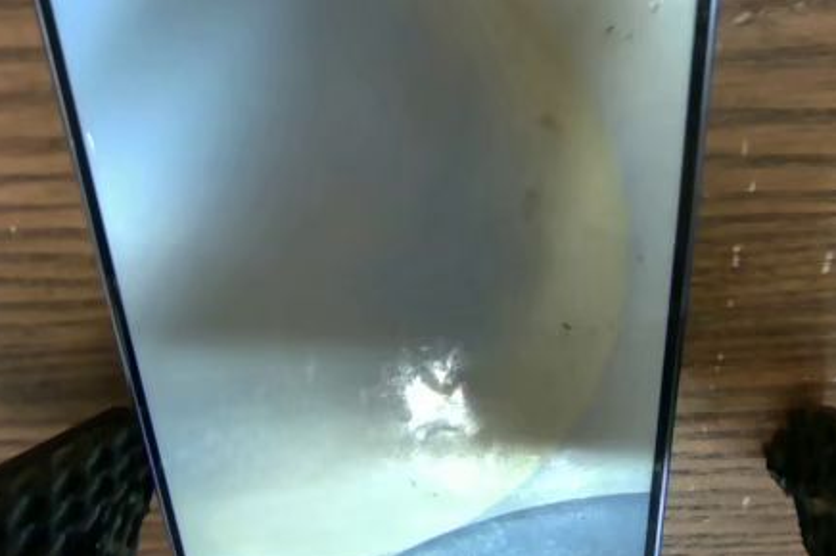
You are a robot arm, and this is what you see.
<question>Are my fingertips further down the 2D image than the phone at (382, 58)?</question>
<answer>Yes.</answer>
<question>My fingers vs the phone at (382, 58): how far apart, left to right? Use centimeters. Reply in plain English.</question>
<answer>Just about 0.7 centimeters left.</answer>
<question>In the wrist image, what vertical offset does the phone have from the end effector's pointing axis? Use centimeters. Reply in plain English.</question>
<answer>Target offset 5.7 centimeters up.</answer>
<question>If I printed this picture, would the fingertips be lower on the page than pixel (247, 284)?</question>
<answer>Yes.</answer>
